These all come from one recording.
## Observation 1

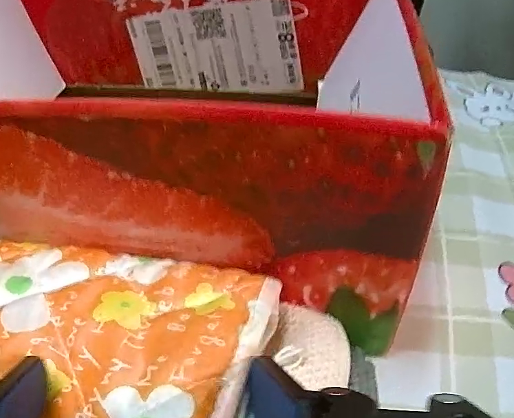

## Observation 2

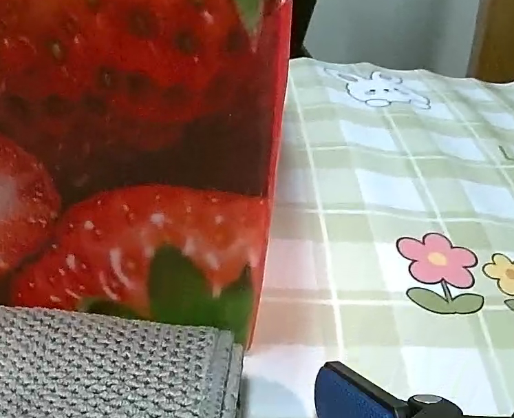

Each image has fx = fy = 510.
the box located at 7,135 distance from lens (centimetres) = 12.5
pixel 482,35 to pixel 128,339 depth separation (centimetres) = 46.6
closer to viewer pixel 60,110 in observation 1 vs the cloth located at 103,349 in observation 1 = cloth located at 103,349 in observation 1
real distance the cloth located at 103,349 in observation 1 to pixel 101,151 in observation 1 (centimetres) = 7.7
